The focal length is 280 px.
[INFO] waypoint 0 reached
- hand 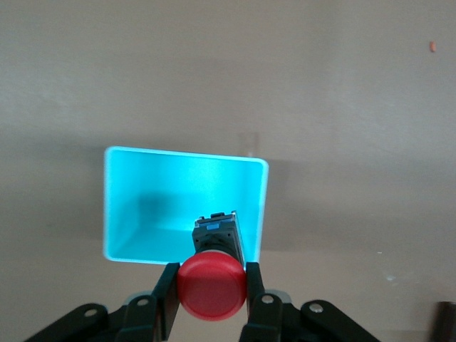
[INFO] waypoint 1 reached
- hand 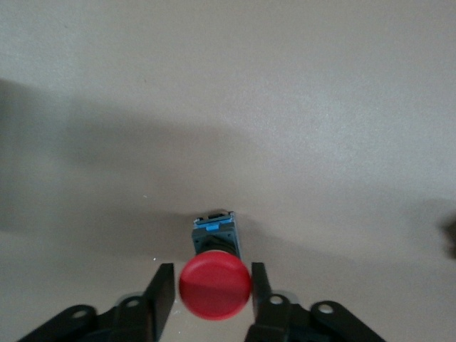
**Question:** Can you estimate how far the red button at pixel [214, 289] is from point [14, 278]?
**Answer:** About 17.9 cm.

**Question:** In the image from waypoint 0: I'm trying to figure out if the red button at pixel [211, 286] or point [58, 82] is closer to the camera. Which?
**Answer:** the red button at pixel [211, 286]

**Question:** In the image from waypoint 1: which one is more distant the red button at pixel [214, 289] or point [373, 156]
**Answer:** Point [373, 156], it's more distant.

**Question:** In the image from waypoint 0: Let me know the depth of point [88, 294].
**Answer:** I'd estimate 33.5 cm.

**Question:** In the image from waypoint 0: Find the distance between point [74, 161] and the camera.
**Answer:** Approximately 31.0 cm.

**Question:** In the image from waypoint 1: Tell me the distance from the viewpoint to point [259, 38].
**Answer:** Somewhere near 19.3 cm.

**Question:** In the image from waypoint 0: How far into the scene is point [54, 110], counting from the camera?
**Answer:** Maybe 30.0 cm.

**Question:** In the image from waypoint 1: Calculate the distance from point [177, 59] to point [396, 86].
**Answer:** 16.1 cm

